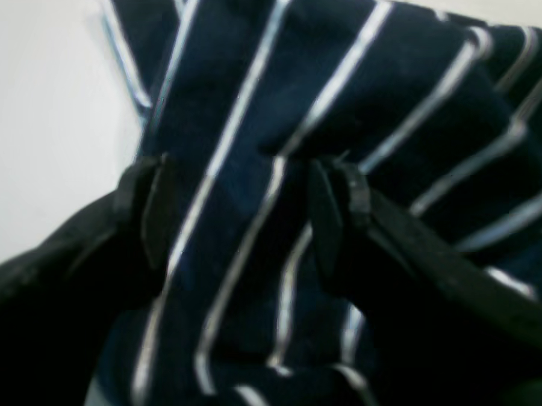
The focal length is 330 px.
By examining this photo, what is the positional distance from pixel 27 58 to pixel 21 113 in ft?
0.077

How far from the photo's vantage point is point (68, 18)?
12.9 centimetres

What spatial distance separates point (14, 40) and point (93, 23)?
0.032 meters

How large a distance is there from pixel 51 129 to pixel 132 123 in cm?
3.1

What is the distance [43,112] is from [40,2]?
0.048 meters

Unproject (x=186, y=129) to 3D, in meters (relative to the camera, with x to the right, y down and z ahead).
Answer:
(-0.032, -0.028, 0.121)

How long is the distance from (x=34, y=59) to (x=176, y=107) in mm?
64

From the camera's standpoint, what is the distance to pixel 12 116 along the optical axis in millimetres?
120

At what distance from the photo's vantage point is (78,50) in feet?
0.420

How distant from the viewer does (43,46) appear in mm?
125

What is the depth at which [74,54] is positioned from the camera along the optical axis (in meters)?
0.127

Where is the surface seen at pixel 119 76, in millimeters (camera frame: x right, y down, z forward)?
(-62, -52, 130)

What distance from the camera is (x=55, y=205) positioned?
119 millimetres

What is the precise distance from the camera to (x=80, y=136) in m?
0.124

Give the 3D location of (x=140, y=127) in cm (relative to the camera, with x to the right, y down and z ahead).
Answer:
(-5.3, -3.1, 12.9)

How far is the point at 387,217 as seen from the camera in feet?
0.257

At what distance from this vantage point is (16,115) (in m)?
0.120

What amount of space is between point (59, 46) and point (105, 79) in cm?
2.3
